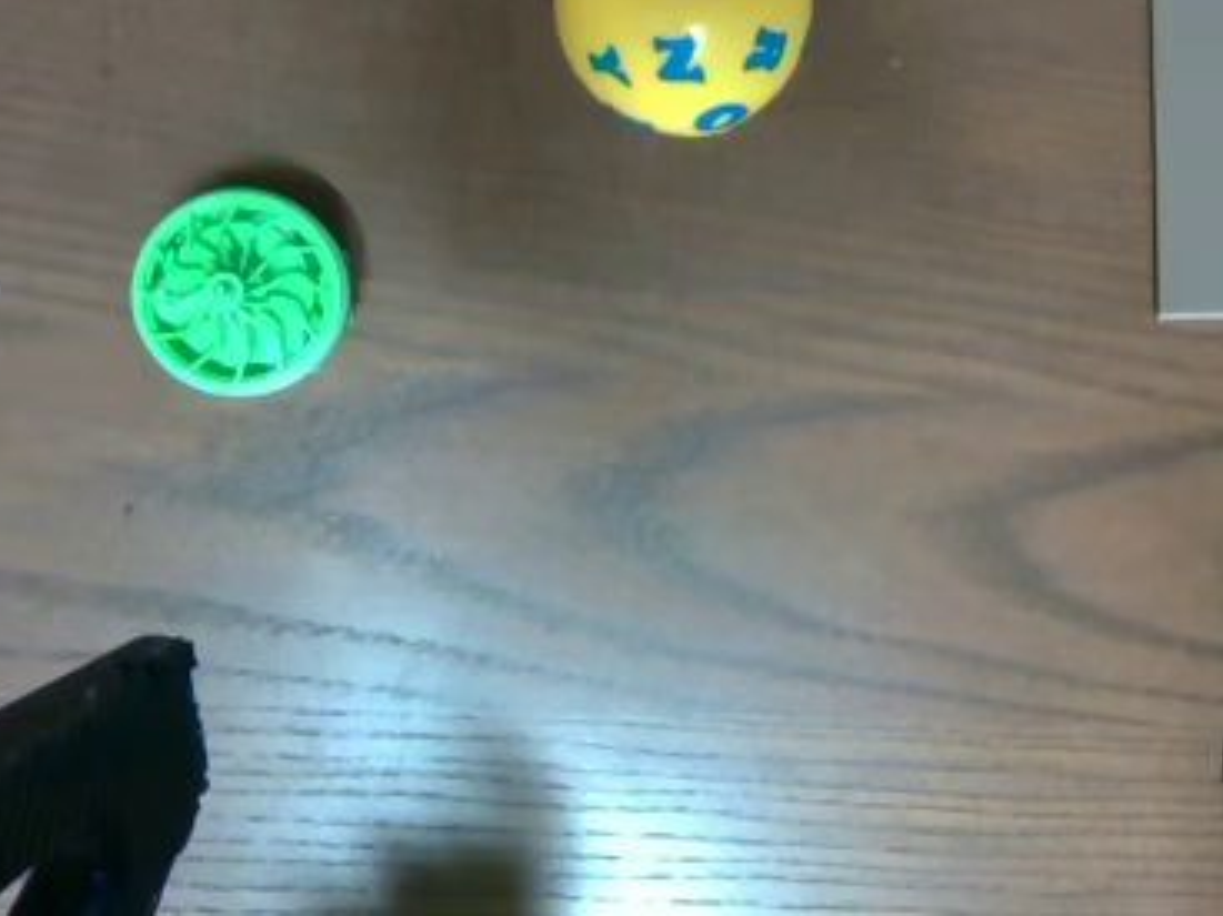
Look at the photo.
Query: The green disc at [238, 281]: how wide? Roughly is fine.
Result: 5 cm
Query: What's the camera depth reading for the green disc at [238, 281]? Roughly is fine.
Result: 27 cm
